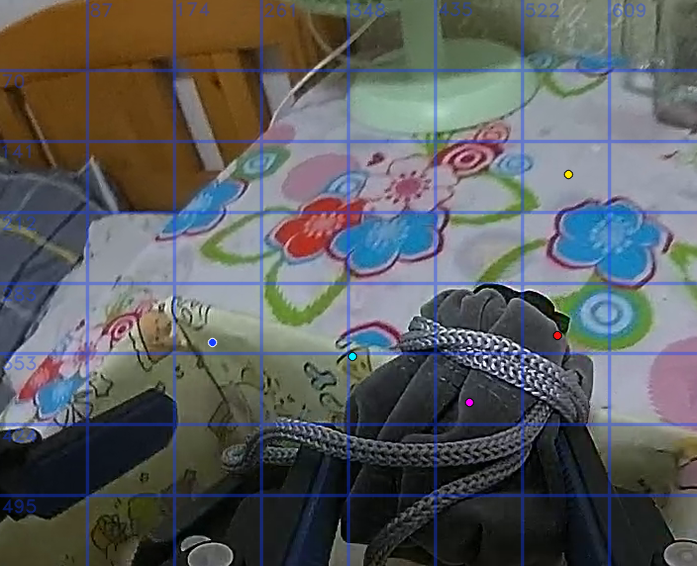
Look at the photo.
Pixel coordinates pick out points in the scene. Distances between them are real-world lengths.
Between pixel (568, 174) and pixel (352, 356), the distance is 28 centimetres.
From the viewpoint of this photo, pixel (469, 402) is 11 centimetres away.
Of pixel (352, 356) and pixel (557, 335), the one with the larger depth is pixel (352, 356).
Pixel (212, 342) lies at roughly 22 centimetres from the camera.
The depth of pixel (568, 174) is 40 centimetres.
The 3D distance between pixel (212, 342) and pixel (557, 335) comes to 14 centimetres.
